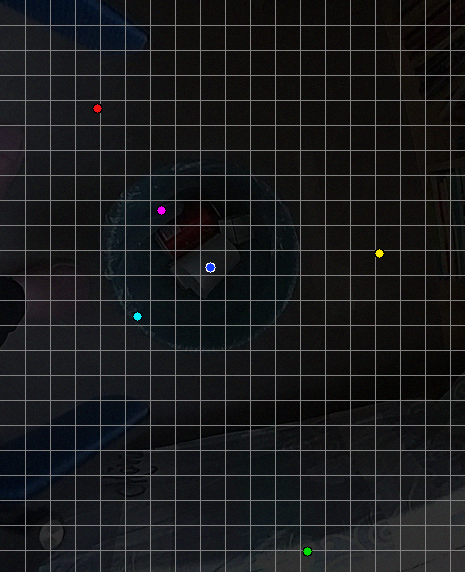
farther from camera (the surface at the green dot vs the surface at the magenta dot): the surface at the magenta dot
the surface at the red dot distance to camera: 76 centimeters
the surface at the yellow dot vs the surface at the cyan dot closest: the surface at the cyan dot
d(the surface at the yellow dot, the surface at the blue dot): 36 centimeters
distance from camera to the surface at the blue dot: 73 centimeters
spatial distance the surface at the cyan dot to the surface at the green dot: 36 centimeters
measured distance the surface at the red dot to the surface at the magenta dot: 26 centimeters
